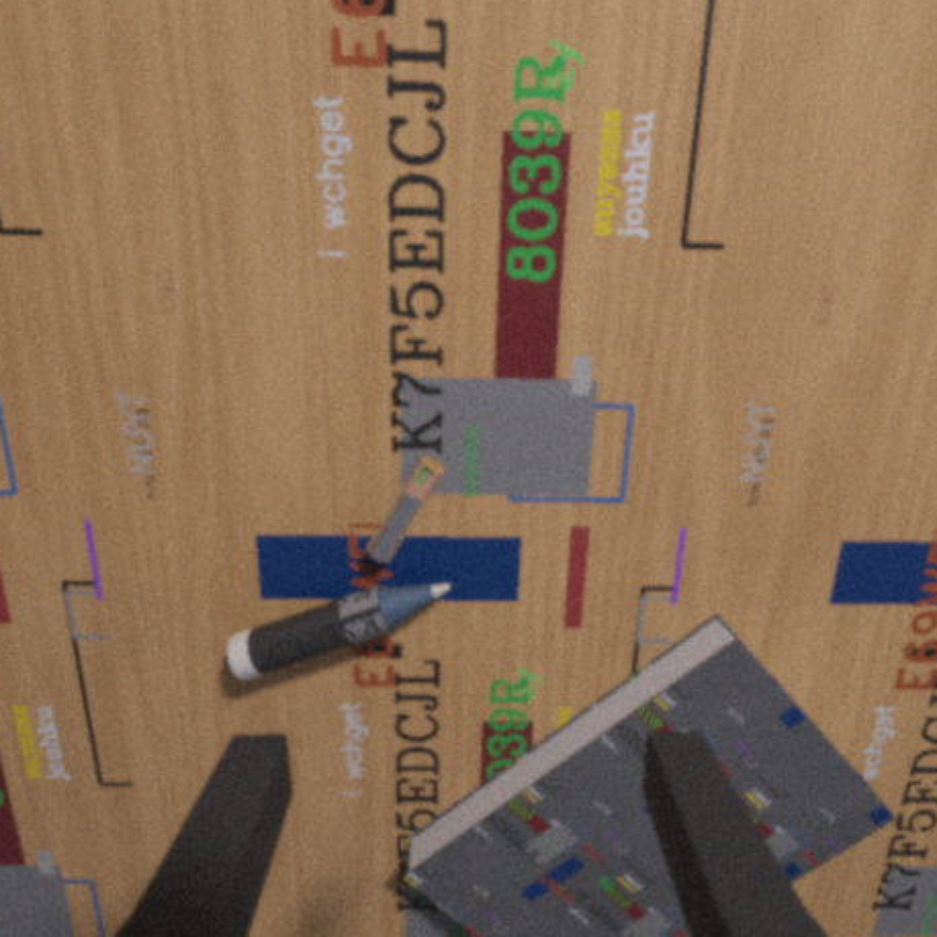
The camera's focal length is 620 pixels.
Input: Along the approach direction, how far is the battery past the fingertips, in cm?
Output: 13.4
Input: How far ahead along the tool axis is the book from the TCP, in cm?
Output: 12.6
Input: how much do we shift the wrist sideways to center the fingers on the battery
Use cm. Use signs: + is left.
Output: 2.2
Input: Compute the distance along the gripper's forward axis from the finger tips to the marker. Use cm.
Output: 12.6
